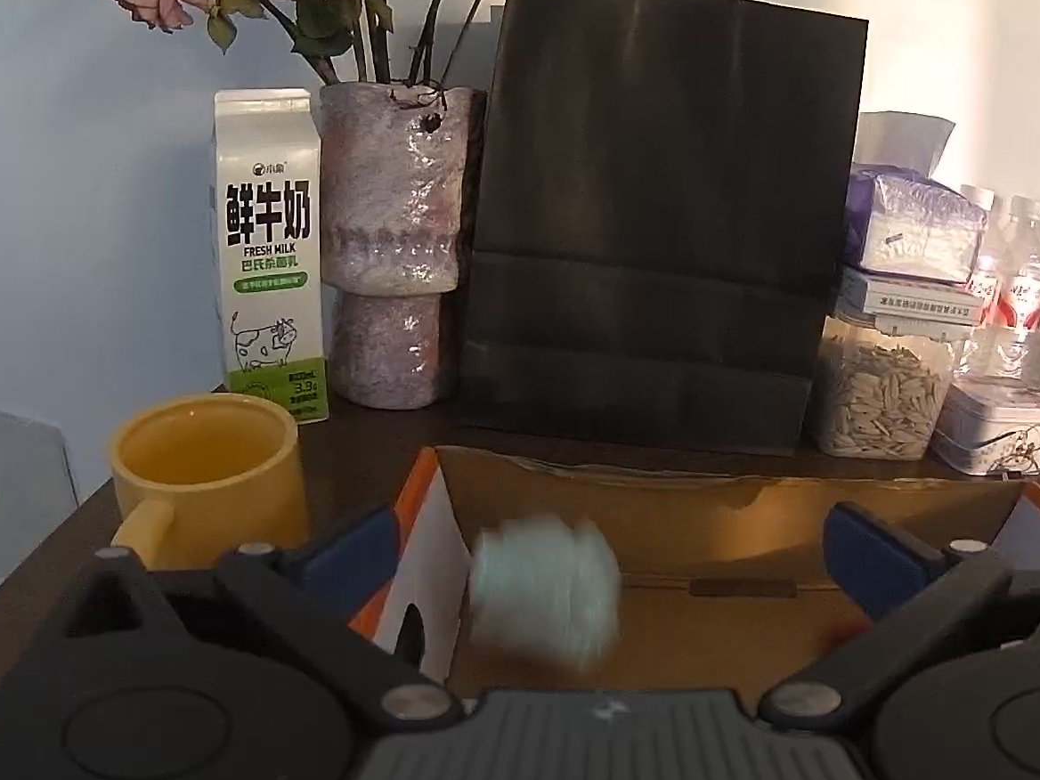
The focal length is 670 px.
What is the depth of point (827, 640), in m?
0.292
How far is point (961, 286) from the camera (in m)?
0.438
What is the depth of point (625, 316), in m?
0.462
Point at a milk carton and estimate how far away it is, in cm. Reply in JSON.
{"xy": [268, 145], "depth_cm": 36.9}
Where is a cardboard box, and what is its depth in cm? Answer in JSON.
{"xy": [733, 599], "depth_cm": 31.7}
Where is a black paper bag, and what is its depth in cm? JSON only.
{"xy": [669, 142], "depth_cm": 43.2}
